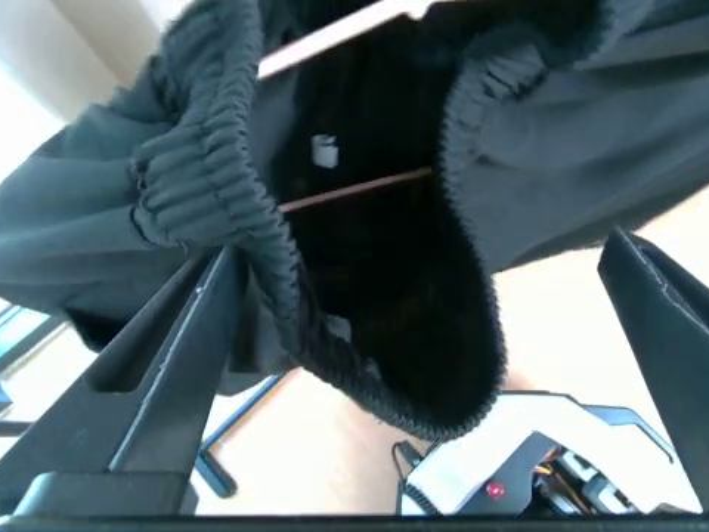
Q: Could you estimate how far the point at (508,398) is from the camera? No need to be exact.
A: 35 in.
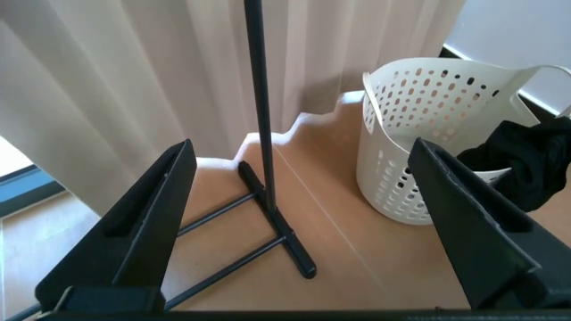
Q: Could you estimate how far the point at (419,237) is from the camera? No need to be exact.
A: 31 in.
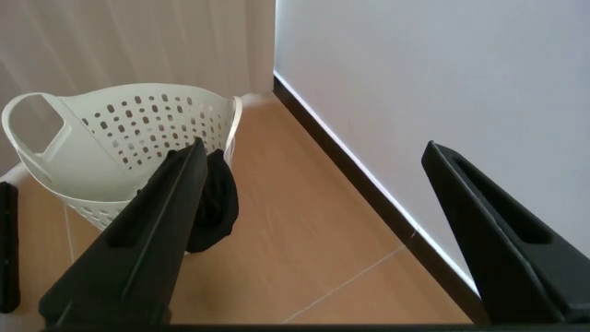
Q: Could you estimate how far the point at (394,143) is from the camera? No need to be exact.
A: 30 in.
